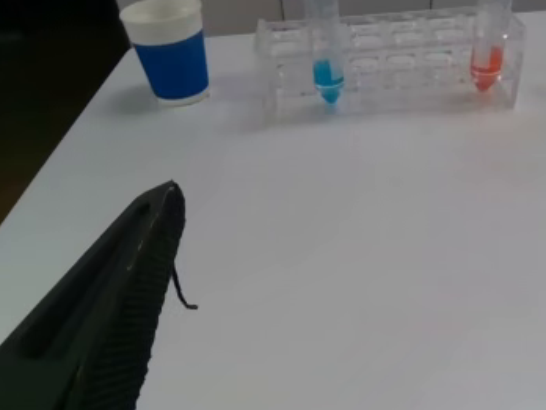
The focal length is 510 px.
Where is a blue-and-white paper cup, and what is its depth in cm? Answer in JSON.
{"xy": [171, 55], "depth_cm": 48.6}
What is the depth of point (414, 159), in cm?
42.2
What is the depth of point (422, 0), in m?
1.331
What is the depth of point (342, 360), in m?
0.284
